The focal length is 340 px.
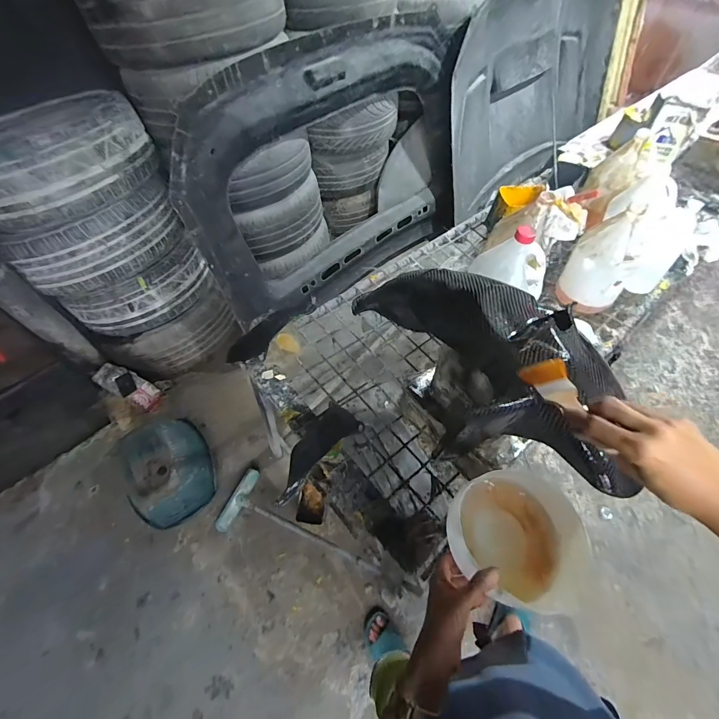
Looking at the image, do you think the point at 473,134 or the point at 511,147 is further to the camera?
the point at 511,147

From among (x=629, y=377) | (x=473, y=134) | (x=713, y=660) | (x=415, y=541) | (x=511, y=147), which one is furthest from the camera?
(x=511, y=147)

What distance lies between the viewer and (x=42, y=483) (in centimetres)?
142.5

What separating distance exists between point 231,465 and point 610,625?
149.9 cm

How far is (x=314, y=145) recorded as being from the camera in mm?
1676

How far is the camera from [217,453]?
1.448 metres

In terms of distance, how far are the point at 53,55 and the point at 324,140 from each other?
1.035 meters

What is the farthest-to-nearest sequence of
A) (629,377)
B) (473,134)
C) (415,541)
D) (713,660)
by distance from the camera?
(473,134)
(629,377)
(713,660)
(415,541)

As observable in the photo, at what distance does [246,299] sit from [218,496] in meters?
0.828

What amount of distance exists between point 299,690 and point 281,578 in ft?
1.034

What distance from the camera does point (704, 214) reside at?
4.028 ft

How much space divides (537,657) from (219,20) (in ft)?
5.692

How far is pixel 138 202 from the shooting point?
4.241ft

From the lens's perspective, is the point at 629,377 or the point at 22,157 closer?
the point at 22,157

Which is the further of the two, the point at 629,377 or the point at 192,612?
the point at 629,377

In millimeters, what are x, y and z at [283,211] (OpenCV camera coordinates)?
(-348, -680, 1577)

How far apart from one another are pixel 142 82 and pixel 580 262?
161.3 centimetres

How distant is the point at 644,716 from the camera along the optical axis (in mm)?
1038

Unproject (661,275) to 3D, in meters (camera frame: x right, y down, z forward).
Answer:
(0.884, -0.247, 1.005)

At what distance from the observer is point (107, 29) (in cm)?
107.1

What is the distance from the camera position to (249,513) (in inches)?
54.13

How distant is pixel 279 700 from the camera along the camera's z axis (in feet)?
3.489

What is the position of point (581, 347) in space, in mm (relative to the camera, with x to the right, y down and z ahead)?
(303, -17, 470)
